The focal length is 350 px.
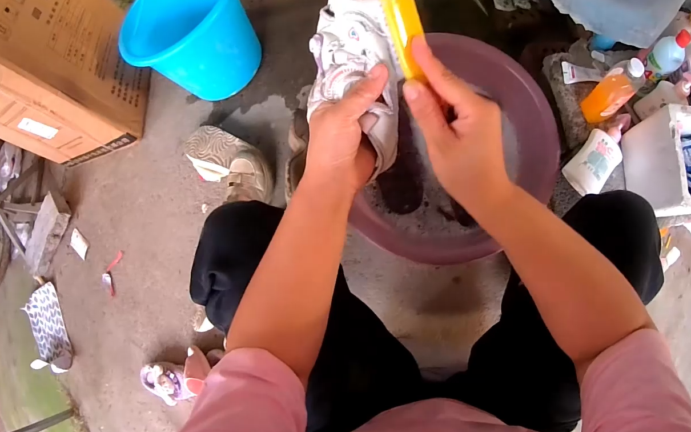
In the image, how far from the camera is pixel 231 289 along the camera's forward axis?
0.34 metres

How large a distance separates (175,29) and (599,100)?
2.911ft

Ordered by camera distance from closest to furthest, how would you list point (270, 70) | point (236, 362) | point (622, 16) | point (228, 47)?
point (236, 362)
point (622, 16)
point (228, 47)
point (270, 70)

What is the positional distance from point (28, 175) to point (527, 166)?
71.88 inches

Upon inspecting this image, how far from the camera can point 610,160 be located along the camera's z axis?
488 millimetres

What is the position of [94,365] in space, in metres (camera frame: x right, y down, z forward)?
(-0.855, 0.544, 0.897)

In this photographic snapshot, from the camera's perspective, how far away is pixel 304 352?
310 millimetres

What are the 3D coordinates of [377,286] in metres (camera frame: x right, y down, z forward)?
(0.073, 0.160, 0.780)

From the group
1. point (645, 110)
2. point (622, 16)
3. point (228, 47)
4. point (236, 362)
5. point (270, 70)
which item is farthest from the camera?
point (270, 70)

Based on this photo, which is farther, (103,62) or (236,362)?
(103,62)

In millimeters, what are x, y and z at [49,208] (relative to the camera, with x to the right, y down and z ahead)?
(-972, 11, 848)

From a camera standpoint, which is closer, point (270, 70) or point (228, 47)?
point (228, 47)

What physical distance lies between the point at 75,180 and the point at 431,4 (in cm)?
138.8

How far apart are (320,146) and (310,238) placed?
7.5 cm

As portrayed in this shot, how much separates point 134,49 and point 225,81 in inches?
10.12

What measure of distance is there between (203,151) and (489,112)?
78.5 centimetres

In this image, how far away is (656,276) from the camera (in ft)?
0.86

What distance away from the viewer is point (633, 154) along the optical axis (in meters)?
0.47

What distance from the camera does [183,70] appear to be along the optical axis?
2.332 feet

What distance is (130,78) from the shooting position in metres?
0.89

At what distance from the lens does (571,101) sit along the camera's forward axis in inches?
21.07

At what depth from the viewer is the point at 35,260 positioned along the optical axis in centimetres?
94.3

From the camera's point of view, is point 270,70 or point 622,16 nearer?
point 622,16
